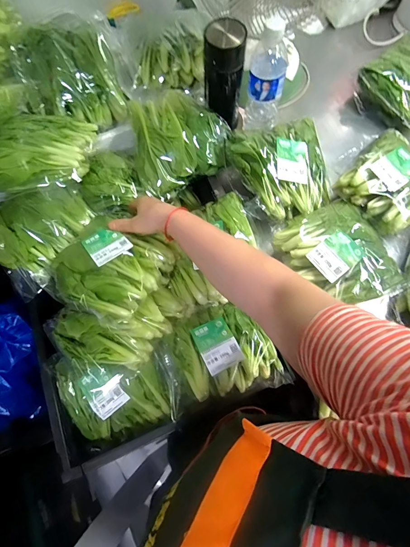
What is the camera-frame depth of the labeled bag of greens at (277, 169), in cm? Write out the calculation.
Opposite edges: (260, 130), (283, 222)
Real size parallel to the image plane ~ 17.8 cm
Apparent size = sqrt((283 - 260)**2 + (222 - 130)**2) = 95 px
Focal length ~ 300 px
Depth = focal length * real size / apparent size = 300 * 17.8 / 95 = 56.2 cm
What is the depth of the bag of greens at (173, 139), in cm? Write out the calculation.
Opposite edges: (168, 90), (168, 201)
Real size parallel to the image plane ~ 20.9 cm
Apparent size = 201 - 90 = 111 px
Depth = focal length * real size / apparent size = 300 * 20.9 / 111 = 56.5 cm
